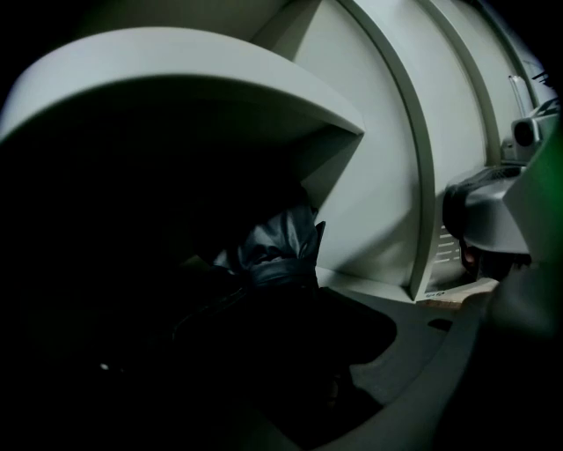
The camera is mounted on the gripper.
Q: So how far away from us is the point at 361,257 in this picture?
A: 17.1 cm, roughly.
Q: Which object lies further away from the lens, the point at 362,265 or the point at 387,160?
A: It's the point at 362,265.
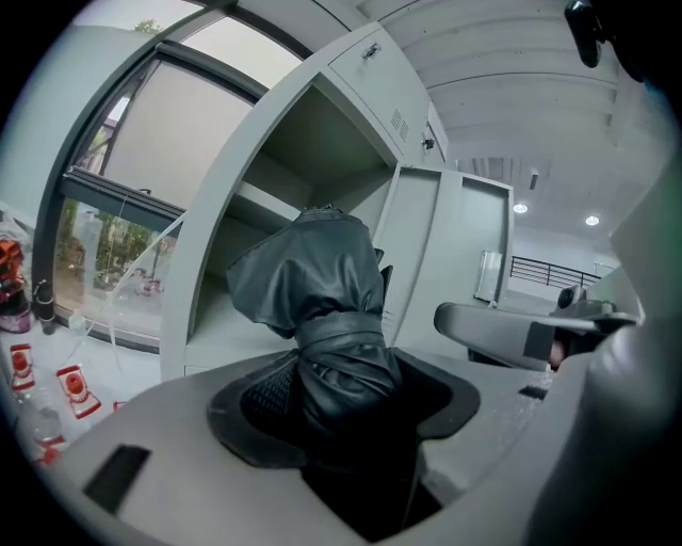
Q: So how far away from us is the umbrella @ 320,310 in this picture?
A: 9.9 cm, roughly.
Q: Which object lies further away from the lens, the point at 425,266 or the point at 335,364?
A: It's the point at 425,266.
